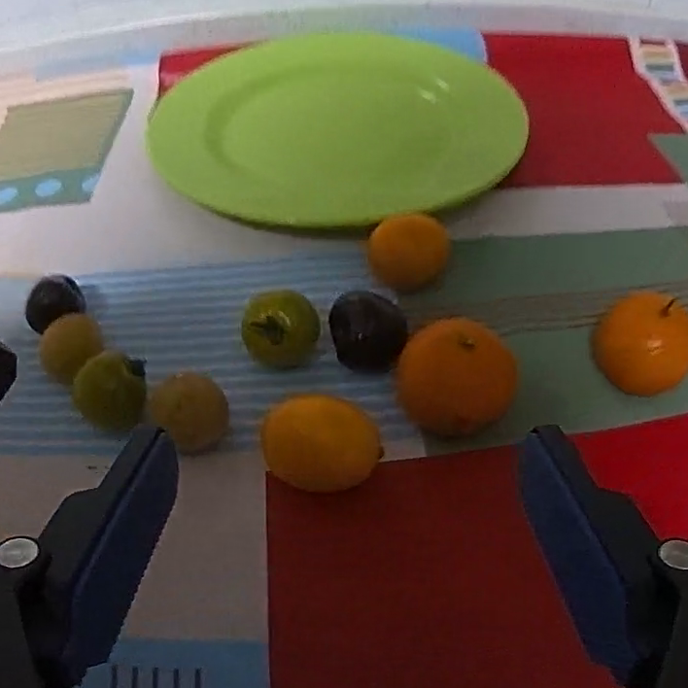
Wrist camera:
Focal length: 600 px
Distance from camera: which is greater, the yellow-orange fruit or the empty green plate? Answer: The empty green plate is further.
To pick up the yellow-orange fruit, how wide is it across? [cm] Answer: It measures about 4 cm.
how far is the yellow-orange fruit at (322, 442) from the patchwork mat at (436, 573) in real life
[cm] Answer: It comes to 6 cm.
